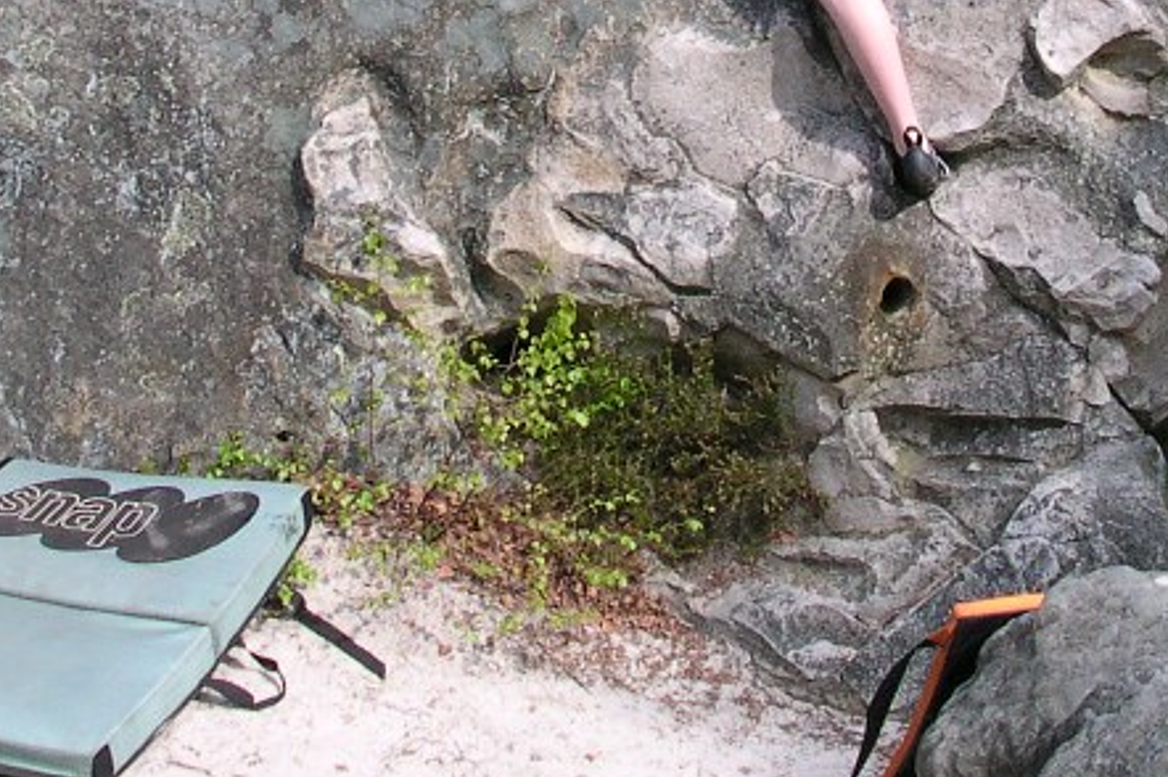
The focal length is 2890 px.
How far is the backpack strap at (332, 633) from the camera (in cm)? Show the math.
Edge pixels: (277, 593), (382, 681)
Actual size ≈ 24.9 cm
Apparent size = √((382 - 277)² + (681 - 593)²) = 137 px
Depth = focal length × actual size / apparent size = 2890 × 24.9 / 137 = 525.3 cm
